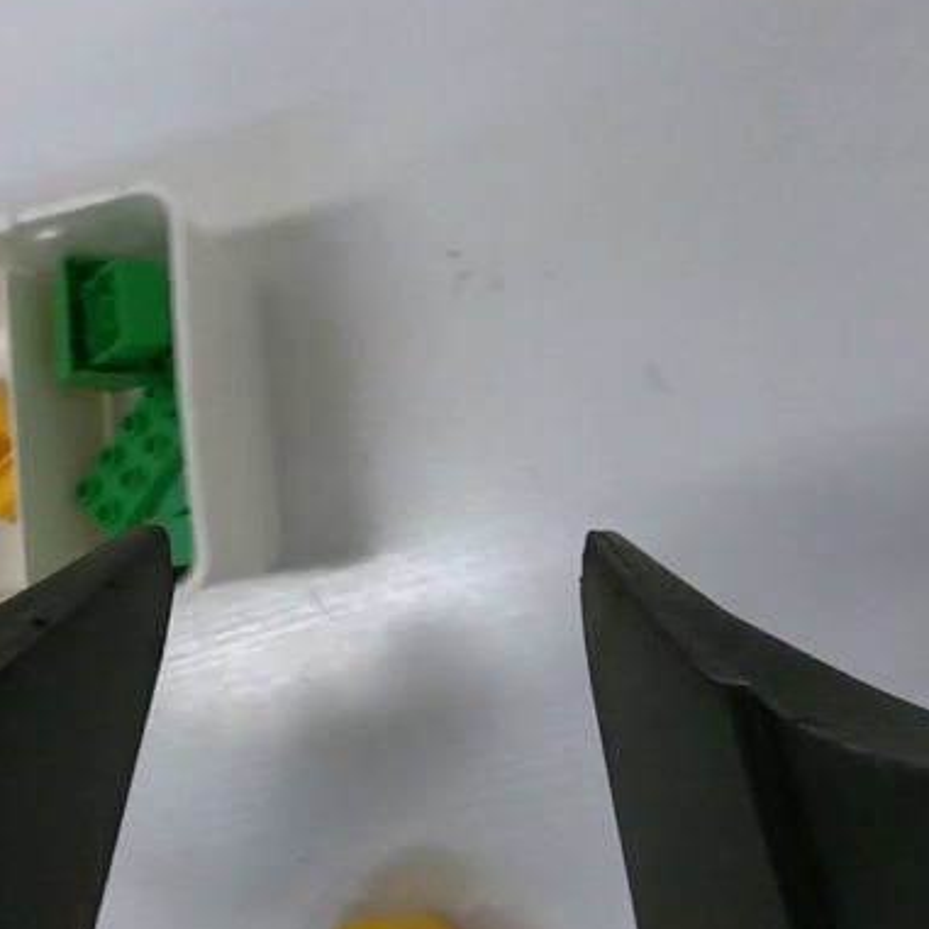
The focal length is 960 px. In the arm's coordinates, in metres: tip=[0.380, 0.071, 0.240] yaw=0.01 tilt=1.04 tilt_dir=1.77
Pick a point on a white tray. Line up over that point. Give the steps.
White tray: pixel (220, 401)
Going straight down, the gripper lands at: (585, 558)
Offset right in the image ≈ -0.114 m
Offset up in the image ≈ 0.054 m
Image right, in the arm's axes = (cos(yaw), sin(yaw)) = (cos(0.01), sin(0.01)) = (1.000, 0.010)
Image up, in the arm's axes = (-sin(yaw), cos(yaw)) = (-0.010, 1.000)
Move = offset right · image right + offset up · image up = -0.114 · (1.000, 0.010) + 0.054 · (-0.010, 1.000) = (-0.115, 0.053) m
New position = tip + move = (0.380, 0.071) + (-0.115, 0.053) = (0.265, 0.124) m
Length of the move = √((-0.115)² + 0.053²) = 0.127 m
Already lined up (within 0.02 m)? 0.127 ≥ 0.02, so no
